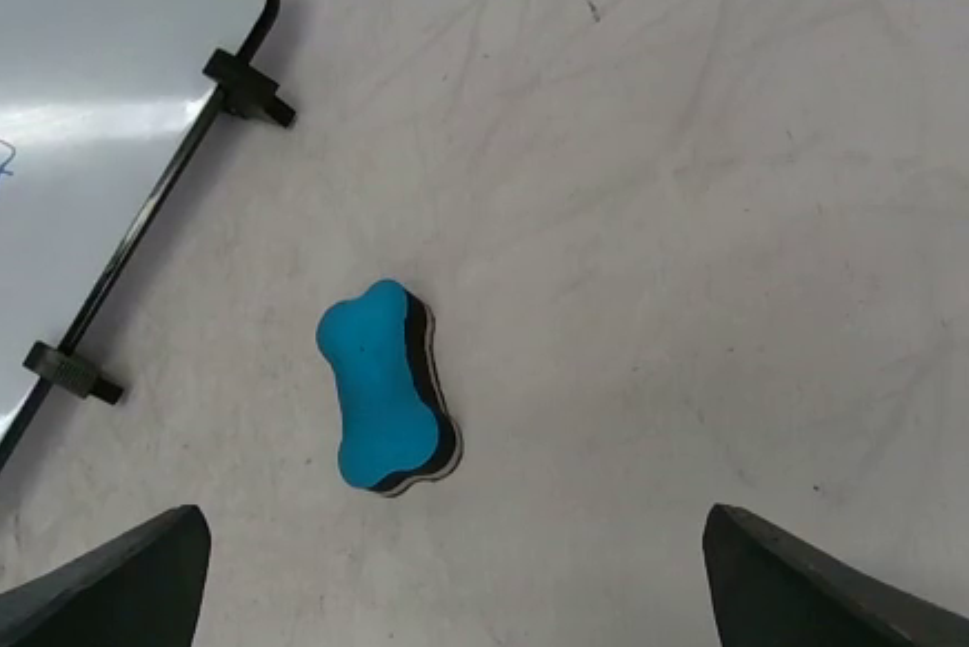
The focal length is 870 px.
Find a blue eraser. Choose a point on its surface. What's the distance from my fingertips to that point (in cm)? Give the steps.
Where the fingertips would meet: pixel (452, 530), depth ≈ 14.9 cm
Blue eraser: pixel (401, 439), depth ≈ 28.7 cm
Forward = object depth - fingertip depth = 28.7 - 14.9 = 13.8 cm
Right of the fingertips ≈ -1.8 cm
Down from the fingertips ≈ -1.4 cm
Distance = sqrt(forward^2 + right^2 + down^2) = sqrt(13.8^2 + (-1.8)^2 + (-1.4)^2) = 14.0 cm
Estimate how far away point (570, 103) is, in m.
0.323
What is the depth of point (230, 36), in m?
0.383
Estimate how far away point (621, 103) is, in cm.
31.2
